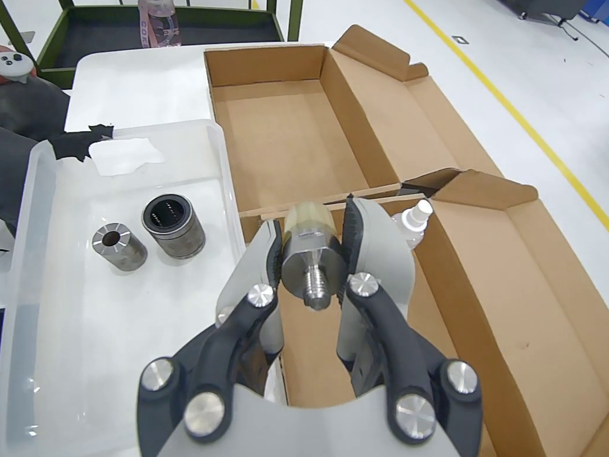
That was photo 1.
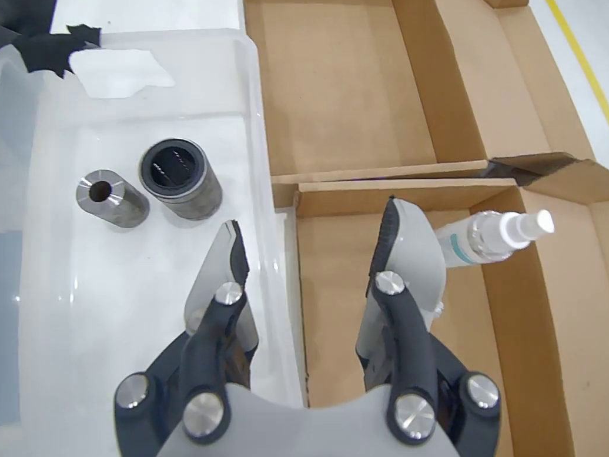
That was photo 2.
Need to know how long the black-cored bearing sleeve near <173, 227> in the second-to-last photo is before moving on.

around 3.2in

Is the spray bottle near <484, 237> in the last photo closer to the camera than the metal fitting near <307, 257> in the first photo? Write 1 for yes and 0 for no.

0

